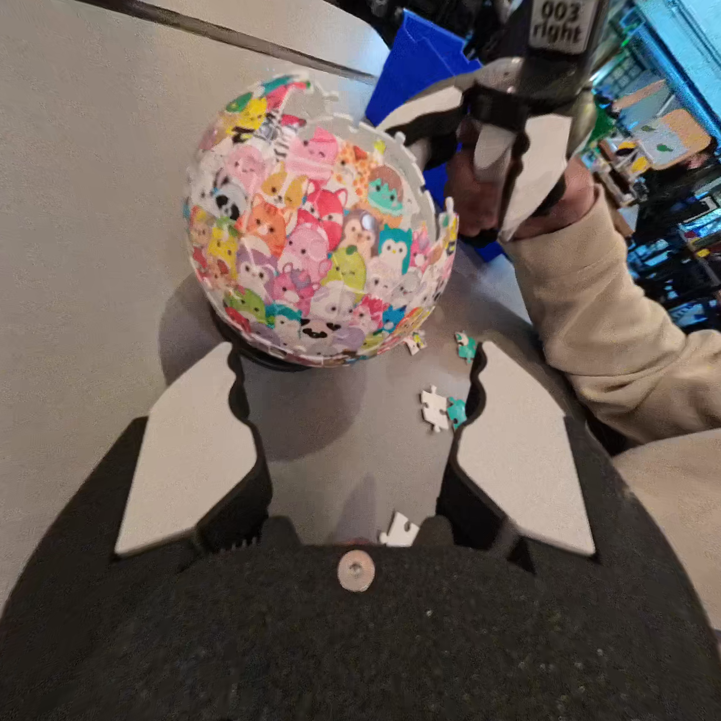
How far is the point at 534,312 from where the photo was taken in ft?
1.215

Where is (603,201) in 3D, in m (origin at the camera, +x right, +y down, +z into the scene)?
(0.220, -0.145, 0.275)

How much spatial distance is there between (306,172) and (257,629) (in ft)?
0.368

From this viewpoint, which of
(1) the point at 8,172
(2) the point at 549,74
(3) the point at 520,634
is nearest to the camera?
(3) the point at 520,634

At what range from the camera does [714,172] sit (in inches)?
142.26

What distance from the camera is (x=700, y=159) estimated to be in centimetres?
194.1

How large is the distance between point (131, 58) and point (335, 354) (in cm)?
29.1

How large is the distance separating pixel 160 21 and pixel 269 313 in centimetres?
34.0

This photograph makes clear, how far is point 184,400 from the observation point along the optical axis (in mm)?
89

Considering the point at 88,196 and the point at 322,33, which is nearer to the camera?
the point at 88,196

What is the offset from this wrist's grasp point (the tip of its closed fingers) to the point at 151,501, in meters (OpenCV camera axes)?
(-0.042, 0.039, -0.080)

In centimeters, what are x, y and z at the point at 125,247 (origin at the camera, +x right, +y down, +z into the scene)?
(-13.2, -6.3, 17.0)

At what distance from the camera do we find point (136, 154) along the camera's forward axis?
19.7 centimetres

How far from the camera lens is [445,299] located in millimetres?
334

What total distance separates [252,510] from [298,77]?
0.468ft

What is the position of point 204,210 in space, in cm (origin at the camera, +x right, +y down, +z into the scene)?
(-5.6, -5.3, 10.8)

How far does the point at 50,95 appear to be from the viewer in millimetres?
181

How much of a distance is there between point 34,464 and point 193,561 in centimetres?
11.3

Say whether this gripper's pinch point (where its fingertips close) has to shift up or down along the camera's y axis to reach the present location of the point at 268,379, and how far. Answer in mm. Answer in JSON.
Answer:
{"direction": "down", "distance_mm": 21}

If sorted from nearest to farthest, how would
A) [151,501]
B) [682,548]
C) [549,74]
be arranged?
[151,501] < [549,74] < [682,548]

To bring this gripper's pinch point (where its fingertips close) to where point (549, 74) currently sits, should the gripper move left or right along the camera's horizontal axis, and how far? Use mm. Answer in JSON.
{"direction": "right", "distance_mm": 129}

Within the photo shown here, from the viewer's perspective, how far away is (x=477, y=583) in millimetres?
47

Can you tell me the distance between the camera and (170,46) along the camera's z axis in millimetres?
255

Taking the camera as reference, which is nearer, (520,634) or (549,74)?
(520,634)

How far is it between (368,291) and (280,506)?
0.123 m

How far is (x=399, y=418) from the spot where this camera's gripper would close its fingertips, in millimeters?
107

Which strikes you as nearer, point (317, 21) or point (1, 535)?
point (1, 535)
